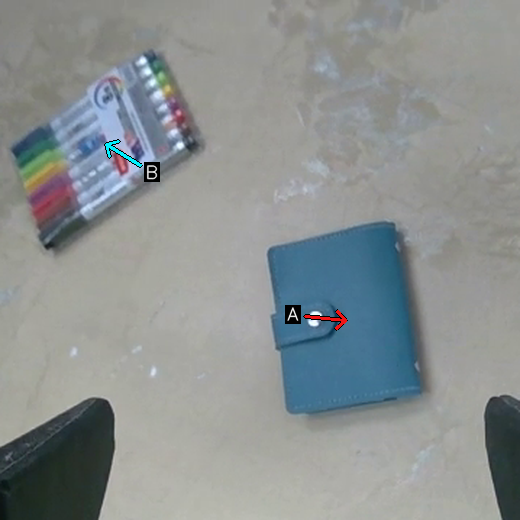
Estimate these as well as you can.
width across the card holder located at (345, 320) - 0.080 metres
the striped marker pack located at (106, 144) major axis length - 0.141 metres
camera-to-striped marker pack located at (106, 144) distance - 0.460 metres
